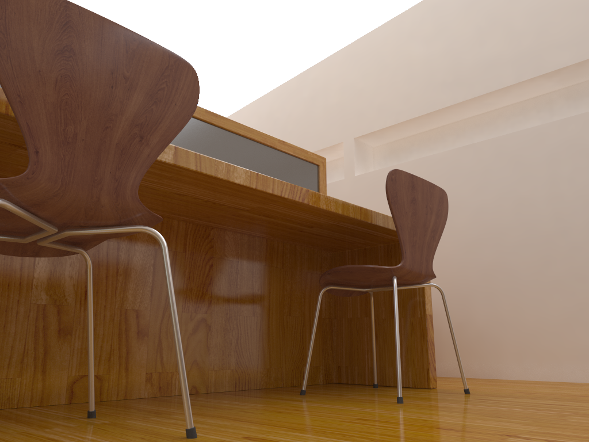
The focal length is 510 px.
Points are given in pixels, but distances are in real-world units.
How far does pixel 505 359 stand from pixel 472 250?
557mm

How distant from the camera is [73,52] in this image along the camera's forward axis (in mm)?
812

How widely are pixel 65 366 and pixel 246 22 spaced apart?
390 centimetres

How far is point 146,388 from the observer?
153cm

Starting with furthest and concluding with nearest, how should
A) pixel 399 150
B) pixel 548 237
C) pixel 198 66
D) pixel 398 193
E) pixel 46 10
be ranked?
pixel 198 66, pixel 399 150, pixel 548 237, pixel 398 193, pixel 46 10

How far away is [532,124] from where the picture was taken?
275 cm

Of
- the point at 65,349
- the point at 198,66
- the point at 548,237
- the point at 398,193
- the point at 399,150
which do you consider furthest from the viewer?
the point at 198,66

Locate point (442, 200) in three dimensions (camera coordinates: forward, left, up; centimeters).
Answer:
(177, -52, 7)

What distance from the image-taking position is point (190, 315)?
1.68 metres

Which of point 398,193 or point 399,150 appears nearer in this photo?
point 398,193

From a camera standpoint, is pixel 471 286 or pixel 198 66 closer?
pixel 471 286

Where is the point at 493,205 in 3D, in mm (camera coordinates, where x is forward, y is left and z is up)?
(2598, -1012, 81)

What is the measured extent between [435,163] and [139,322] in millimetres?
1937

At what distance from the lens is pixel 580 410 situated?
1.24 m

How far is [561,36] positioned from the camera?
2.51 meters

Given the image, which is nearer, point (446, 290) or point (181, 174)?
point (181, 174)

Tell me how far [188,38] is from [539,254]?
388 centimetres

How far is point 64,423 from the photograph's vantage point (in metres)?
1.02

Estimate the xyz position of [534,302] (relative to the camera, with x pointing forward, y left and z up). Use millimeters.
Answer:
(2378, -1120, -379)

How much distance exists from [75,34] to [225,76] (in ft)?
13.1

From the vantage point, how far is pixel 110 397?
144 centimetres

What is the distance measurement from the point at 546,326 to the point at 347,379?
0.97m

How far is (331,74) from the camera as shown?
3.56 meters
